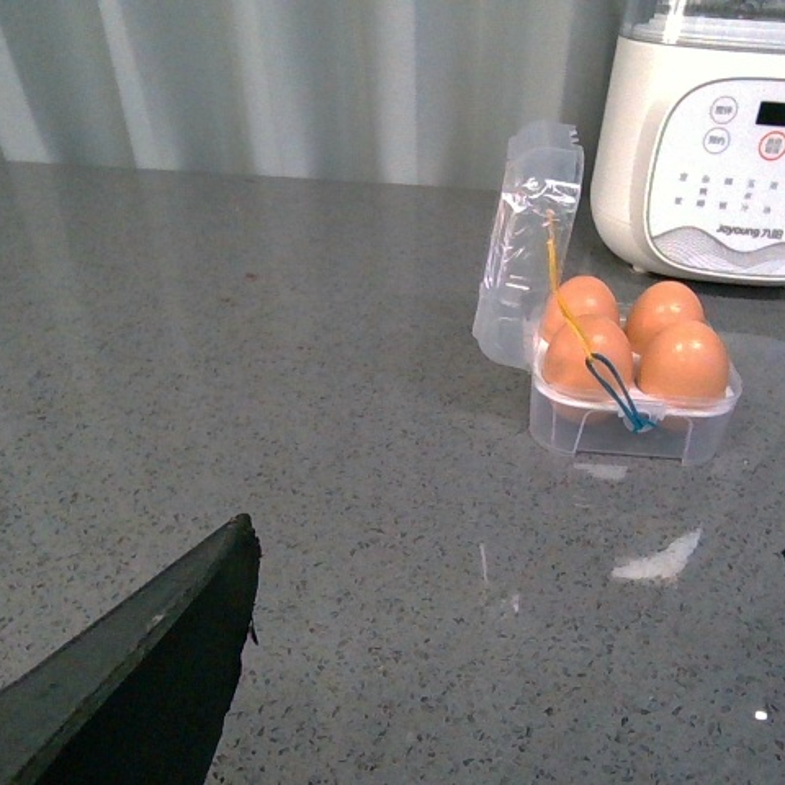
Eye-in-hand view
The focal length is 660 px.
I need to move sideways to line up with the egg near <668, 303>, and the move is 3.8 inches right.
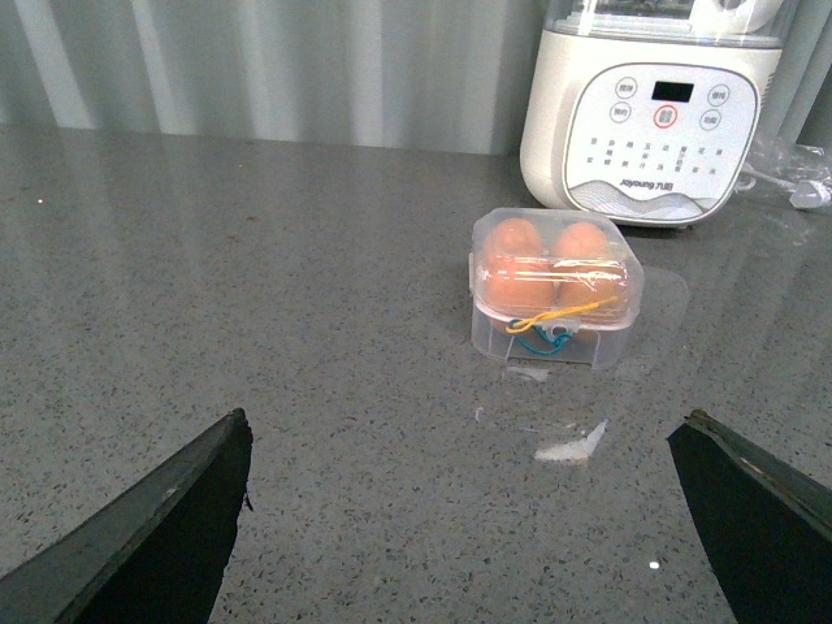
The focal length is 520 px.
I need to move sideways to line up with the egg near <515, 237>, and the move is 2.2 inches right.
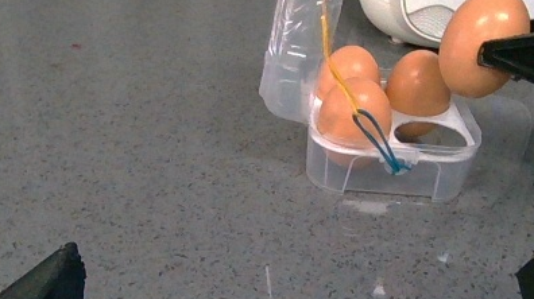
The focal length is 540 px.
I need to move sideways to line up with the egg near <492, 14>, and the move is 4.5 inches right.
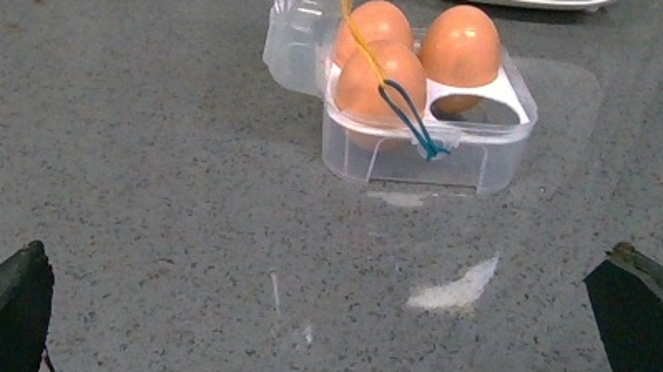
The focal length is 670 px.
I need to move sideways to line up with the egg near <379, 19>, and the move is 2.0 inches right.
